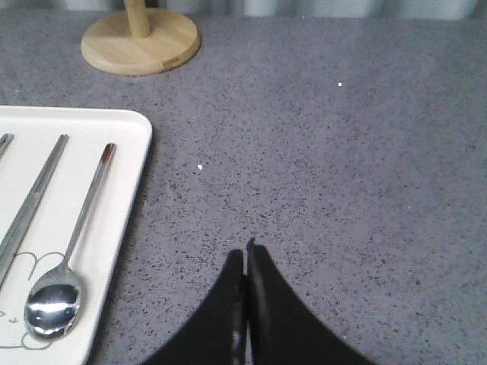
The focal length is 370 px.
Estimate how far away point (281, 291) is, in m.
0.086
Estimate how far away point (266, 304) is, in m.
0.081
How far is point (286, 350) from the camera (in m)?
0.064
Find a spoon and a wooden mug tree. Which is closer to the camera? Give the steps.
Spoon: pixel (51, 309), depth ≈ 25.0 cm
Wooden mug tree: pixel (138, 41), depth ≈ 48.5 cm
Comparison: 25.0 < 48.5
Closer to the camera: spoon
